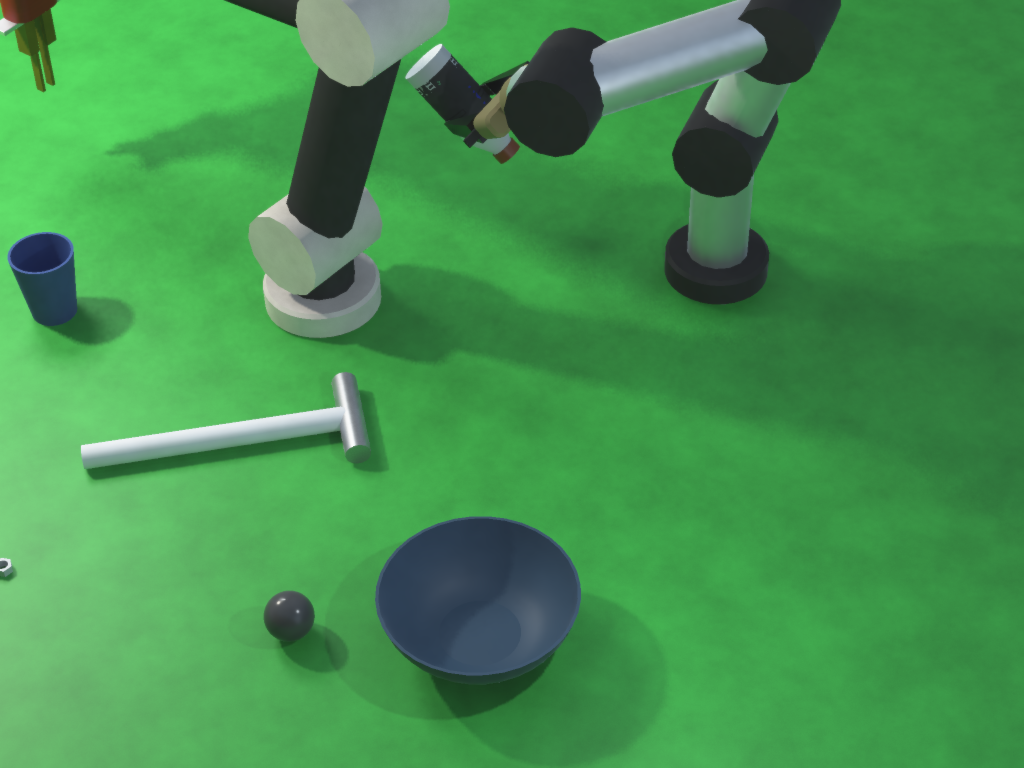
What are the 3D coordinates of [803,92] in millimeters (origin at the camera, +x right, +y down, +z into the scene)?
(369, -369, 2418)

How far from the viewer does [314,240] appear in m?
2.016

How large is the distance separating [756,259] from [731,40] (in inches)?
13.01

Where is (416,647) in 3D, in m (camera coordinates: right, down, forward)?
(-0.089, 0.244, 1.771)

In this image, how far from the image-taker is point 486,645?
178.6 centimetres

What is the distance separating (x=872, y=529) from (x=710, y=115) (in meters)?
0.462

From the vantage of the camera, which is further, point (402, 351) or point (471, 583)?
point (402, 351)

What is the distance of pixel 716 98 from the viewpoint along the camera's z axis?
6.507ft

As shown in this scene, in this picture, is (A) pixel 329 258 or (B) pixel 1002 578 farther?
(A) pixel 329 258

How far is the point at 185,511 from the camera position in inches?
75.59

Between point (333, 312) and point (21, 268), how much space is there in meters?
0.352

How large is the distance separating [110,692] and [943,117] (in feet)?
4.123

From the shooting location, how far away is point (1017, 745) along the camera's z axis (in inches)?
66.92

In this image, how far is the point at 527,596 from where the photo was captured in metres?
1.818

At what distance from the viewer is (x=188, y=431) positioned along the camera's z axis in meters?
1.966

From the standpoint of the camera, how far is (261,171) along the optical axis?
2.320 meters

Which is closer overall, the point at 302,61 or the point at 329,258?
the point at 329,258
